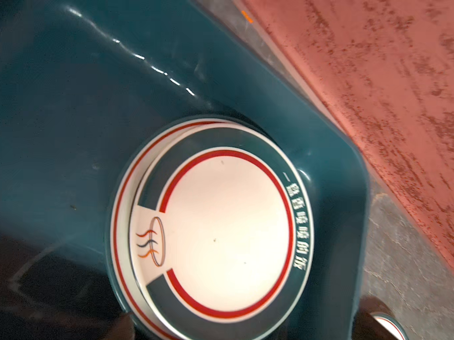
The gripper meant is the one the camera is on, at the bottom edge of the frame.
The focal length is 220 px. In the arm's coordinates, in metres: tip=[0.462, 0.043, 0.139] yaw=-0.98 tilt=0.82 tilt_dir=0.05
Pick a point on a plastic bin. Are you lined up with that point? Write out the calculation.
Plastic bin: pixel (340, 240)
Where the gripper would land if lowered vertically: (181, 289)
Error right in the image: about 0.161 m
Error up in the image: about 0.037 m
Image right, in the arm's axes = (cos(yaw), sin(yaw)) = (cos(-0.98), sin(-0.98)) = (0.557, -0.830)
Image up, in the arm's axes = (-sin(yaw), cos(yaw)) = (0.830, 0.557)
Move = error right * image right + error up * image up = 0.161 * (0.557, -0.830) + 0.037 * (0.830, 0.557) = (0.120, -0.113) m
Target = tip + move = (0.462, 0.043) + (0.120, -0.113) = (0.582, -0.070) m
Distance to move = sqrt(0.120^2 + (-0.113)^2) = 0.165 m
Lined up (within 0.02 m)? 0.165 >= 0.02, so no
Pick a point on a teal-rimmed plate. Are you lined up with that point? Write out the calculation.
Teal-rimmed plate: pixel (226, 233)
Where the gripper would land if lowered vertically: (181, 289)
Error right in the image: about 0.042 m
Error up in the image: about 0.043 m
Image right, in the arm's axes = (cos(yaw), sin(yaw)) = (cos(-0.98), sin(-0.98)) = (0.557, -0.830)
Image up, in the arm's axes = (-sin(yaw), cos(yaw)) = (0.830, 0.557)
Move = error right * image right + error up * image up = 0.042 * (0.557, -0.830) + 0.043 * (0.830, 0.557) = (0.059, -0.011) m
Target = tip + move = (0.462, 0.043) + (0.059, -0.011) = (0.521, 0.032) m
Distance to move = sqrt(0.059^2 + (-0.011)^2) = 0.060 m
Lined up (within 0.02 m)? 0.060 >= 0.02, so no
